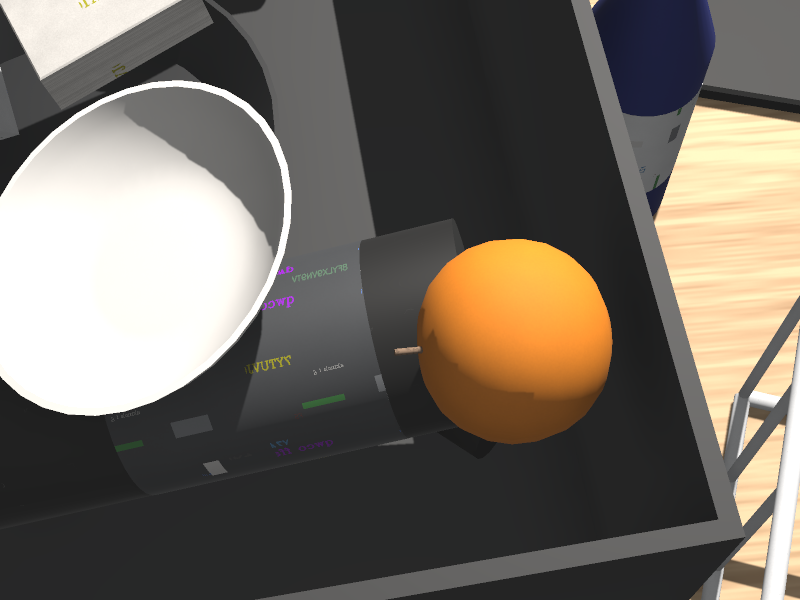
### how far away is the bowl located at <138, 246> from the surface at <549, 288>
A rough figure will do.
approximately 19 cm

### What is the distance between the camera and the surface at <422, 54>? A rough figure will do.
approximately 75 cm

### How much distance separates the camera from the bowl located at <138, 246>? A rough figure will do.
approximately 54 cm

